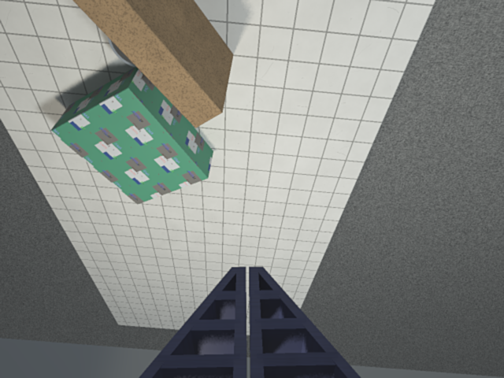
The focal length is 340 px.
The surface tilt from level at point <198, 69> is 90 deg.
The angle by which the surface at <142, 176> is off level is 0 deg.
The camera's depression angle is 43 deg.
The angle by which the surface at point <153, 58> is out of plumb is 90 deg.
